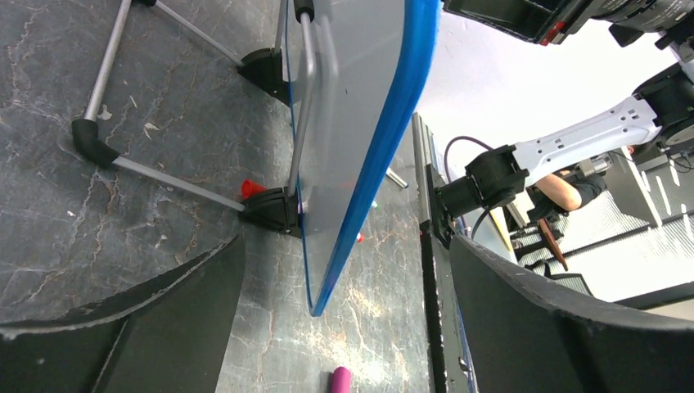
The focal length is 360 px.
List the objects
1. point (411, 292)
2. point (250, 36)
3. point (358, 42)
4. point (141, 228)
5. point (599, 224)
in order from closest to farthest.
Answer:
point (358, 42), point (141, 228), point (250, 36), point (411, 292), point (599, 224)

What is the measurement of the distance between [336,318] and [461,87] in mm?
701

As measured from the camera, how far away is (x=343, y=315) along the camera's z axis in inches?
11.29

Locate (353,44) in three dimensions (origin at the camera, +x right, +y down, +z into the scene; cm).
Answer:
(0.0, -4.5, 10.3)

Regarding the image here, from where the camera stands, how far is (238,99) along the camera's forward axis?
29.9 cm

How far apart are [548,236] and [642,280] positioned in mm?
987

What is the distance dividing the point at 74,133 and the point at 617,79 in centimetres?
97.8

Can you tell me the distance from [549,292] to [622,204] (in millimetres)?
1365

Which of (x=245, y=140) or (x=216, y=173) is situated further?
(x=245, y=140)

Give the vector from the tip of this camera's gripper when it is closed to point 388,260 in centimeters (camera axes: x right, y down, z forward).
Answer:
(4.1, 5.1, 24.3)

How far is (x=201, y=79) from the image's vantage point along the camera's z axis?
0.271 m

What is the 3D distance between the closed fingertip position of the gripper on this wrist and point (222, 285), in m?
0.052

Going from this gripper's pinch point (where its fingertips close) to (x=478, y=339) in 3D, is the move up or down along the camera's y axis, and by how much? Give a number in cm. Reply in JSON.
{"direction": "down", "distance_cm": 2.8}

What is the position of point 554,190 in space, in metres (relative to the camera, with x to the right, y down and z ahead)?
(0.822, -0.032, 1.437)

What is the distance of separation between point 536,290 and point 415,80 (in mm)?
59

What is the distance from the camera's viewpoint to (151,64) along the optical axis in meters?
0.237

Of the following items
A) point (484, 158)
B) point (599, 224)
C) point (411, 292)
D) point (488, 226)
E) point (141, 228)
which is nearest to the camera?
point (141, 228)

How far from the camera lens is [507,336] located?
94mm

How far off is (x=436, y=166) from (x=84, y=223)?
67.1 cm

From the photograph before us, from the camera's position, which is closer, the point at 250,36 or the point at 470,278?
the point at 470,278

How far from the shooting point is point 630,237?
2849 mm

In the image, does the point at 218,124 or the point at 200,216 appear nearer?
the point at 200,216

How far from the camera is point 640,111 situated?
0.501 meters

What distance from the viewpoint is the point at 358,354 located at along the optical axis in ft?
0.916

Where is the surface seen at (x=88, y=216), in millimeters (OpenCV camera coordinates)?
(-123, 9, 164)

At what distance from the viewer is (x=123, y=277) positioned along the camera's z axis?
6.50 inches

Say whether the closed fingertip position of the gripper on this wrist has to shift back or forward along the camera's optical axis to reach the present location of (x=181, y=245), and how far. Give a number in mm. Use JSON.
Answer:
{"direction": "forward", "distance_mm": 48}
